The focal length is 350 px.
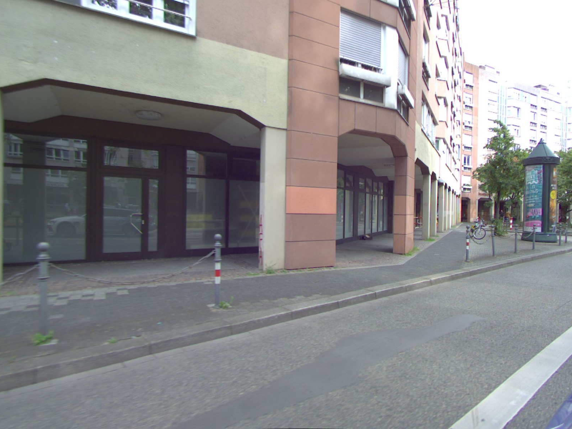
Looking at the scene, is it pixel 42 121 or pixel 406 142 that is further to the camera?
pixel 406 142

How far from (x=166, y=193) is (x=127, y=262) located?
196 cm

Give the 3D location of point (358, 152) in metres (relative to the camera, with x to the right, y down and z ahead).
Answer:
(2.48, -2.01, 11.90)

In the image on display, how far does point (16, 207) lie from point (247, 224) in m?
5.46

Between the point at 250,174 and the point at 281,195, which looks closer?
the point at 281,195

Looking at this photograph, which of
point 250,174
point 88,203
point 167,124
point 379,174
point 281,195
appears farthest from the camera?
point 379,174

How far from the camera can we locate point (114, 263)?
8544mm

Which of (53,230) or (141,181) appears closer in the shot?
(53,230)

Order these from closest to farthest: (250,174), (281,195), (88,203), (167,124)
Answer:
(281,195) → (88,203) → (167,124) → (250,174)

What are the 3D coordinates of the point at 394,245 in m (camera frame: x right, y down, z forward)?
(3.55, 0.98, 11.39)

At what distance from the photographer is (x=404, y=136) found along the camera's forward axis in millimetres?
10389

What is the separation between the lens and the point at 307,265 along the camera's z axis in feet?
27.3

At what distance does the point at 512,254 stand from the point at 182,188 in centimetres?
1091

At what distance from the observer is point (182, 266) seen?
8236 mm

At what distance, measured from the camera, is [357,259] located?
9616mm

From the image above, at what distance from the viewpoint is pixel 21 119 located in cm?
806

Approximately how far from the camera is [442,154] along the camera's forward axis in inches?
811

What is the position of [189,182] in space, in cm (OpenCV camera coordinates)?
(-264, -85, 987)

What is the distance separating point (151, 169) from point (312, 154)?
427 centimetres

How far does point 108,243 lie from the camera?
29.7ft

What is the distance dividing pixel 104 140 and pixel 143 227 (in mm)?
2258

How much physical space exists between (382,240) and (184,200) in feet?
29.4

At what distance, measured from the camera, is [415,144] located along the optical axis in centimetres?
1220
